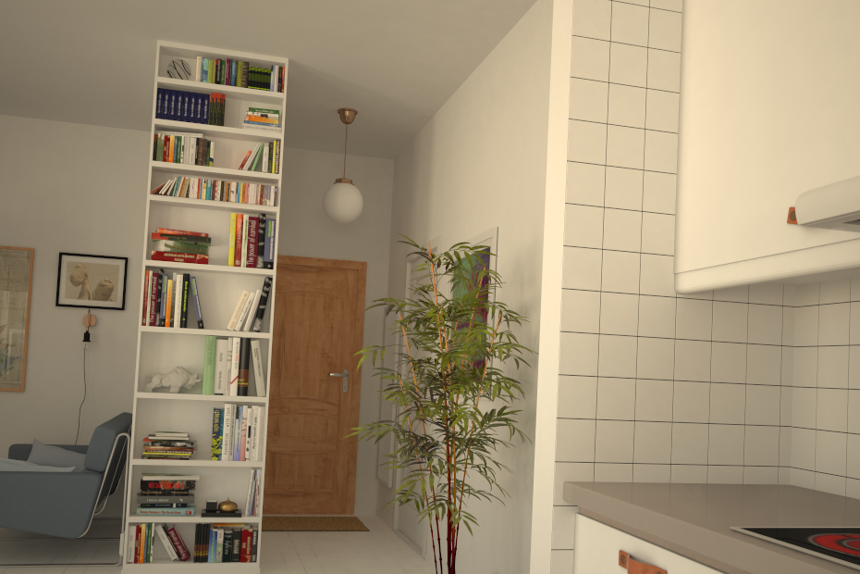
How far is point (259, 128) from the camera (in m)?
4.701
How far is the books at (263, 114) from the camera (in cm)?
472.1
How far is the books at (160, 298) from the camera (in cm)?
454.0
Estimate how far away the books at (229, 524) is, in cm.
457.0
